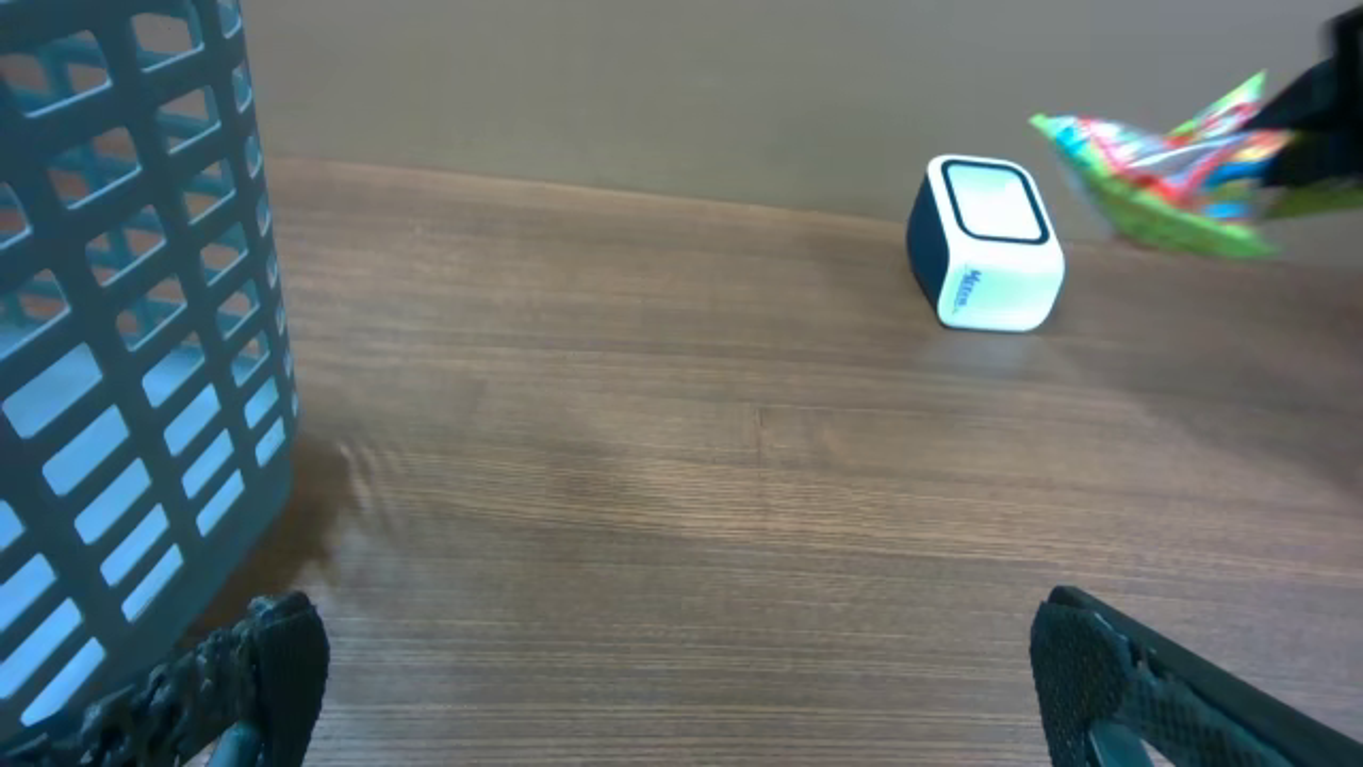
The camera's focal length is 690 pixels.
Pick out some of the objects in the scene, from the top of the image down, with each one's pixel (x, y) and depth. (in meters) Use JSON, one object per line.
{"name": "white bluetooth speaker", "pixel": [982, 246], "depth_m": 0.483}
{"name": "gray plastic basket", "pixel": [148, 397], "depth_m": 0.210}

